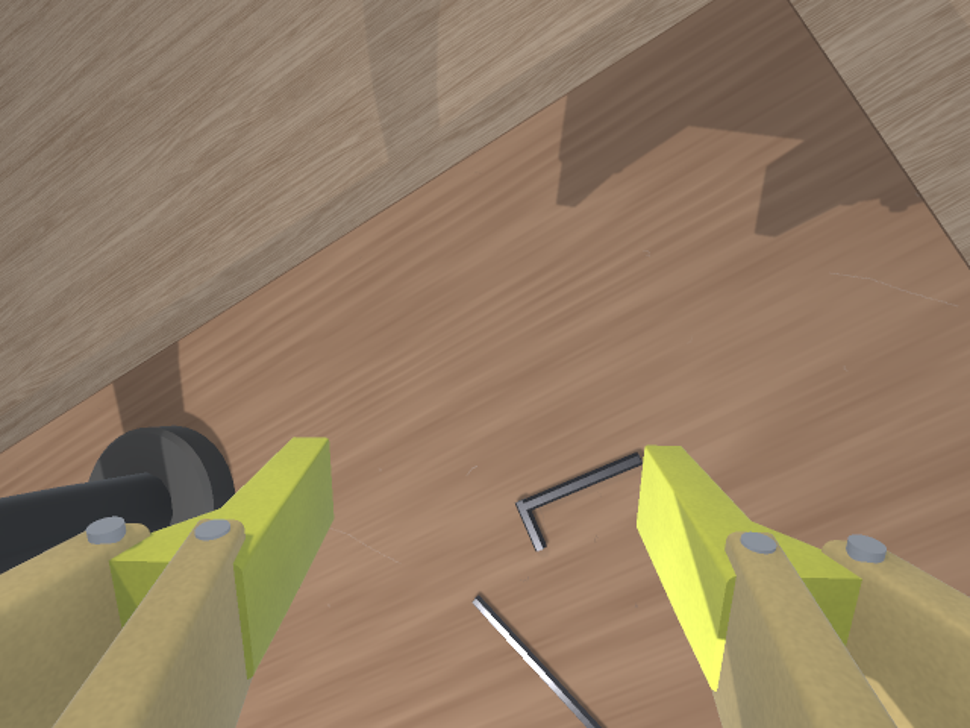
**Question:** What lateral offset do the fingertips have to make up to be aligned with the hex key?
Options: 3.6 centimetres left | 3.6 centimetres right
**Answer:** 3.6 centimetres right

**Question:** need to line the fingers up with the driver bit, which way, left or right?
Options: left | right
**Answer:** right

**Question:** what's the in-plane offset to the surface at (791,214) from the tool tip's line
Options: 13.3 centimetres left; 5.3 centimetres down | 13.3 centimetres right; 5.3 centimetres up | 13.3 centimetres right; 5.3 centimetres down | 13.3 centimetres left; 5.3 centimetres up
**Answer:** 13.3 centimetres right; 5.3 centimetres up

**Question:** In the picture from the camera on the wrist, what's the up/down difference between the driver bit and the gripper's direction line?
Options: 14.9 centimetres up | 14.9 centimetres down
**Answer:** 14.9 centimetres down

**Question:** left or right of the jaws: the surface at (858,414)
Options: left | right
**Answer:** right

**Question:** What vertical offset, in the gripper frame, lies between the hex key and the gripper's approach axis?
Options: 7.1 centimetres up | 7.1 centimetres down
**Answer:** 7.1 centimetres down

